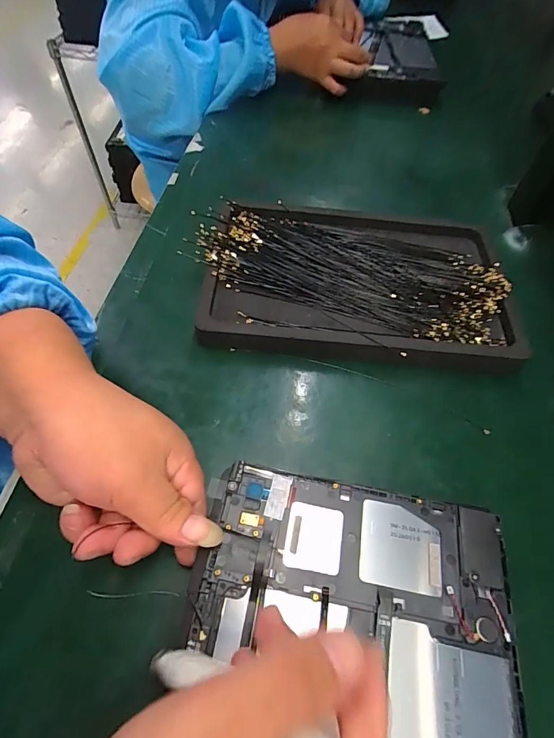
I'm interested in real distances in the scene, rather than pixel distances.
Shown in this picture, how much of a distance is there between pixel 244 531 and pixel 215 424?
81mm

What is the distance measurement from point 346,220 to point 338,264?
0.061 meters

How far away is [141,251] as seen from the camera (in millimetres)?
360

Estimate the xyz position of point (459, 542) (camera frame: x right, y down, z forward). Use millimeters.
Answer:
(95, 91, 208)

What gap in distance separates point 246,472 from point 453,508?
0.376 ft

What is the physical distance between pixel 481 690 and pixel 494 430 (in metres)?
0.148

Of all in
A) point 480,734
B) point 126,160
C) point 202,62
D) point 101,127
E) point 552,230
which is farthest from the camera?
point 101,127

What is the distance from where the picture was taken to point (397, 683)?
178 mm

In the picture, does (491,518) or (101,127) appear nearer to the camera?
(491,518)

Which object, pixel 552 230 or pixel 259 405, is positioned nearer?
pixel 259 405

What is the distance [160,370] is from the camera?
0.285 metres

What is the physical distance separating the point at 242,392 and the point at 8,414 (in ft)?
0.454

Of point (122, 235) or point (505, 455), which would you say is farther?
point (122, 235)

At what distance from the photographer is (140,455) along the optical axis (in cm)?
19.4

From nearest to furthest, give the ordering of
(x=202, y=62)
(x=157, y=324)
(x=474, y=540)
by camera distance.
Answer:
(x=474, y=540)
(x=157, y=324)
(x=202, y=62)

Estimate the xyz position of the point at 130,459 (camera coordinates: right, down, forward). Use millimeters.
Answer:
(-70, 43, 191)

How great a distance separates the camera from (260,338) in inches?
11.28

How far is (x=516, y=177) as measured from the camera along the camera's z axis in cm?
40.4

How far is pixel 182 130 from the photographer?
1.629ft

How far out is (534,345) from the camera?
28.7 cm

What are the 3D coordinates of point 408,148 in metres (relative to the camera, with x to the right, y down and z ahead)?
(0.150, -0.252, 0.455)

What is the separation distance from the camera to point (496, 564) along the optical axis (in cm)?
20.1

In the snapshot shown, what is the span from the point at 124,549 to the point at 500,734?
7.23 inches
